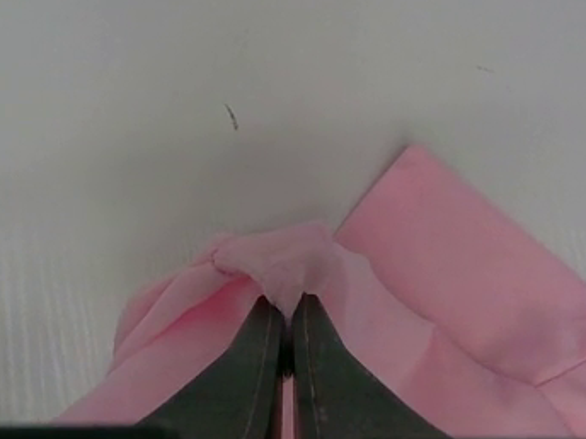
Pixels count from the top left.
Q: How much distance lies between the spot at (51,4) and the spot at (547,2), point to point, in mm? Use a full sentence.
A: The real-world distance between the spot at (51,4) and the spot at (547,2) is approximately 246 mm.
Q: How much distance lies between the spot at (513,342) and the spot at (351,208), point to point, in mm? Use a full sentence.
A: The real-world distance between the spot at (513,342) and the spot at (351,208) is approximately 99 mm.
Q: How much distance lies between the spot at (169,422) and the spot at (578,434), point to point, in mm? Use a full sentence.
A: The real-world distance between the spot at (169,422) and the spot at (578,434) is approximately 282 mm.
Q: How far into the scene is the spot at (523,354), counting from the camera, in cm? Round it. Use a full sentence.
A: From where the picture was taken, the spot at (523,354) is about 31 cm away.
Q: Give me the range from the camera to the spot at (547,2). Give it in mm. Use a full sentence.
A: The spot at (547,2) lies at roughly 328 mm from the camera.
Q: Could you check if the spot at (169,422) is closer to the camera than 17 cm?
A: Yes.
